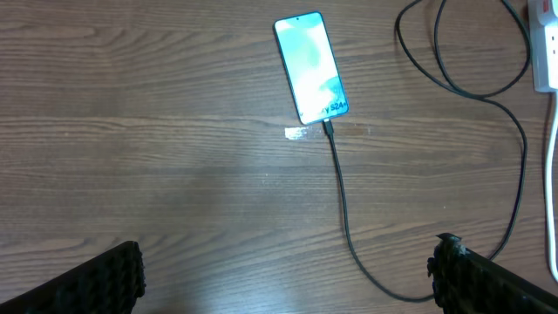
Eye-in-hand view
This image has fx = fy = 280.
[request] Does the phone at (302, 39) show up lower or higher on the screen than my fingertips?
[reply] higher
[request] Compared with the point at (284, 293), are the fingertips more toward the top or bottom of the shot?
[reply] top
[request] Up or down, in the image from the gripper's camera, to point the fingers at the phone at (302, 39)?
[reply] up
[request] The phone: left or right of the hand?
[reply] right
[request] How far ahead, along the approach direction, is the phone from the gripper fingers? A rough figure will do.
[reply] 376 mm
